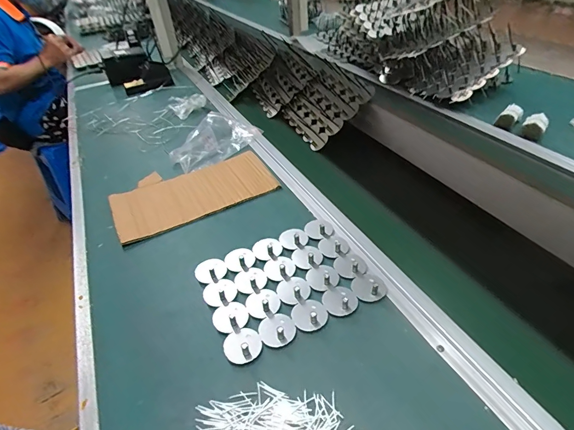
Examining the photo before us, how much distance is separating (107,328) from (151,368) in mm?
99

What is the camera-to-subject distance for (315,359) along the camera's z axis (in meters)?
0.416

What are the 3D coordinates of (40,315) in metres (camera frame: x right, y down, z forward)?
(-1.096, 0.447, 1.597)

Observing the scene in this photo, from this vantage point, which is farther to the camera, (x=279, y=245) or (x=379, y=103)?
(x=379, y=103)

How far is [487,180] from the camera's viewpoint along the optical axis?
2.500 feet

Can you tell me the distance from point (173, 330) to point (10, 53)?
143.4 centimetres

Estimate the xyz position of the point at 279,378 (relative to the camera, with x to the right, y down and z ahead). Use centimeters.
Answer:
(-0.8, 18.3, 40.1)

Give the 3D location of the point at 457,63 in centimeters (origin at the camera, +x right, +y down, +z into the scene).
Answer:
(44.6, -39.6, 93.8)

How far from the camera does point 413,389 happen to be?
1.250ft

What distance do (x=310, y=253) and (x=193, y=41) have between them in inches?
53.45

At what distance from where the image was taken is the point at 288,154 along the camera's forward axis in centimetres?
86.9

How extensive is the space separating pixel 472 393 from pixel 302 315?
0.657 feet

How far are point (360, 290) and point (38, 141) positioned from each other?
5.240 feet

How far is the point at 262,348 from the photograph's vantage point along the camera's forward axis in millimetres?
426

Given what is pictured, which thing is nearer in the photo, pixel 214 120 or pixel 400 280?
pixel 400 280

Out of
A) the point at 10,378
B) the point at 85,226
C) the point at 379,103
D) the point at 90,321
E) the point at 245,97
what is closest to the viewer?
the point at 90,321

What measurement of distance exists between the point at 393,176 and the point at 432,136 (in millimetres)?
123

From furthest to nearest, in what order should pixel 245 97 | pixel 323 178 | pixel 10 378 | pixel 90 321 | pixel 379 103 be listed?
pixel 10 378, pixel 245 97, pixel 323 178, pixel 379 103, pixel 90 321

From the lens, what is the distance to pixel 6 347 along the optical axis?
151.3 centimetres

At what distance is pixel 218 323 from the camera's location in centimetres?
45.5

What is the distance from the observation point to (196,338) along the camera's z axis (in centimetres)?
44.8

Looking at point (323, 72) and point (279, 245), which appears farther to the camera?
point (323, 72)

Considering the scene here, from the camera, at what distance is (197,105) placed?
1016mm
